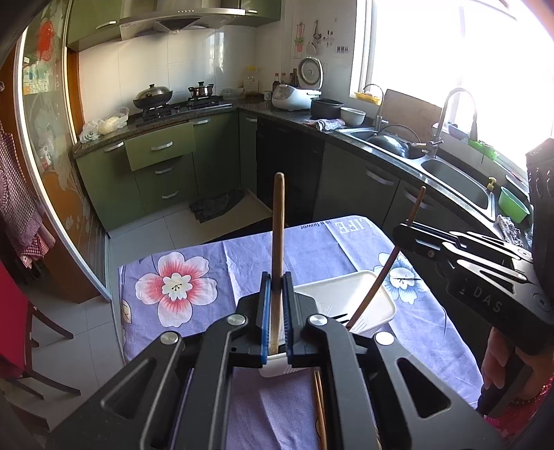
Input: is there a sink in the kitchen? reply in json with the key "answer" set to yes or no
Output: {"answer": "yes"}
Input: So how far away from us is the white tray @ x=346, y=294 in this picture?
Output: I'd say 20.5 cm.
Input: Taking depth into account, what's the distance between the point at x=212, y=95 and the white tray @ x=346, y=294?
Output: My estimate is 200.0 cm.
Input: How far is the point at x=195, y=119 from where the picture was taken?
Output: About 129.6 cm.
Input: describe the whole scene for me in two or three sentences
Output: this is a kitchen with green and dark cabinets, a stove, and a sink by a bright window. in front is a table with a purple flowered cloth and a white container on it. two black grippers are reaching in with thin sticks, and a person's hand is on the right one.
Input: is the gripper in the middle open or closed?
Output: closed around a stick
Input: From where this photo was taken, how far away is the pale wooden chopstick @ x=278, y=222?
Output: I'd estimate 11.2 cm.
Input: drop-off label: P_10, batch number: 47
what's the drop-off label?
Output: the drop-off label is P_10.
